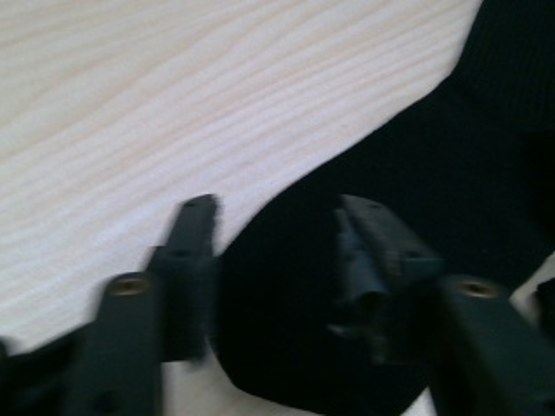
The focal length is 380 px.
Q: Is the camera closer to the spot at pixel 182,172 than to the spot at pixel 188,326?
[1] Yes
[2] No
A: [2]
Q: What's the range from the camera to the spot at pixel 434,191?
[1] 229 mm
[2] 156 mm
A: [2]
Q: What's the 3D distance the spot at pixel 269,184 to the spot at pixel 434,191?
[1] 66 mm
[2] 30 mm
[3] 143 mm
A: [1]
